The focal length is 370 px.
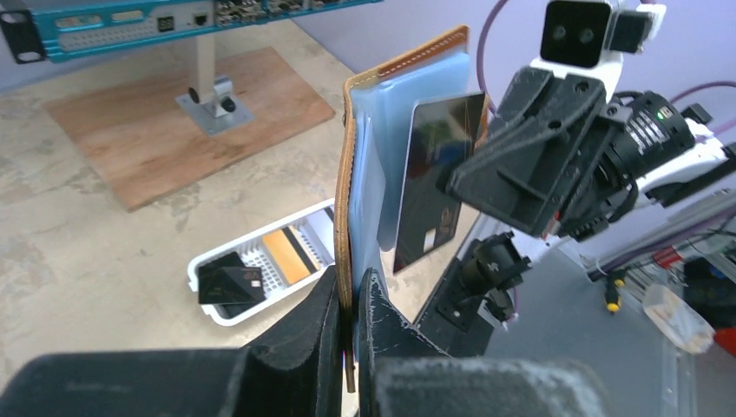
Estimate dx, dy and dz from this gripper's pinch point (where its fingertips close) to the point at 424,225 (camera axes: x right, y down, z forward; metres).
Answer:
(0.034, -0.017, 0.040)

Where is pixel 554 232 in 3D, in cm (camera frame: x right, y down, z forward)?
(11.6, 1.3, 23.9)

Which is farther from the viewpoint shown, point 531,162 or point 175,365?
point 531,162

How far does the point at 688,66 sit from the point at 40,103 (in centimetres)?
101.4

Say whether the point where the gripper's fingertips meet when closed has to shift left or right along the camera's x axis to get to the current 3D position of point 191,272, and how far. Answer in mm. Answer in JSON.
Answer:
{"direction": "left", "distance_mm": 232}

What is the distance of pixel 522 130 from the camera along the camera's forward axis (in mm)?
212

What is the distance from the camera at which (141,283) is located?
1.621 ft

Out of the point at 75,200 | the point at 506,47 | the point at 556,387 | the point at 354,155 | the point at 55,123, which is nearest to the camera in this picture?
the point at 556,387

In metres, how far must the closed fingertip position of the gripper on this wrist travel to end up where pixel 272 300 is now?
0.398

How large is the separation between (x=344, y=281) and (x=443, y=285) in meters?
0.599

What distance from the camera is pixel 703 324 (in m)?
0.827

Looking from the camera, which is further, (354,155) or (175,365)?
(354,155)

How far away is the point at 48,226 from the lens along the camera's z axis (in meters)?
0.486

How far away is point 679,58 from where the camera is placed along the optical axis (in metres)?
0.588

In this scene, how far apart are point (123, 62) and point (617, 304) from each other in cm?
110.3

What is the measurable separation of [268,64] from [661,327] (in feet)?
3.476

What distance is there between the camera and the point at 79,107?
1.903ft

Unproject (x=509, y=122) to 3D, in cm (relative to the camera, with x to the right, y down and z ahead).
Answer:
(8.2, -5.4, 22.3)

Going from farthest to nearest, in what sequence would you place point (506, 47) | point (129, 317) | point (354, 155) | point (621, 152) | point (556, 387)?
point (506, 47)
point (129, 317)
point (621, 152)
point (354, 155)
point (556, 387)

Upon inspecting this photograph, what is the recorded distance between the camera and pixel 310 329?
84 millimetres

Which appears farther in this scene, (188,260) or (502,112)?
(188,260)

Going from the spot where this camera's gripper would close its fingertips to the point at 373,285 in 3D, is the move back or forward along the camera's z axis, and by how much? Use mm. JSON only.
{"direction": "back", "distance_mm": 32}

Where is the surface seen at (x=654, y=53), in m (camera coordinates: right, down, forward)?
(0.458, -0.258, 0.601)

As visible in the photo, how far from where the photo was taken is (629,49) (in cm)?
23.4

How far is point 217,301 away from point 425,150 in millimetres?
416

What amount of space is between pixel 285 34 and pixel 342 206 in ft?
2.996

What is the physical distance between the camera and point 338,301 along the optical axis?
105 millimetres
